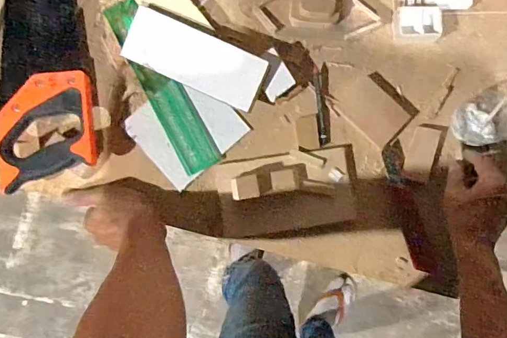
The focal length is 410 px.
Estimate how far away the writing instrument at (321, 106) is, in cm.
56.8
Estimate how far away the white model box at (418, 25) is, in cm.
56.6
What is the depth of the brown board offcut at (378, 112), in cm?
56.9
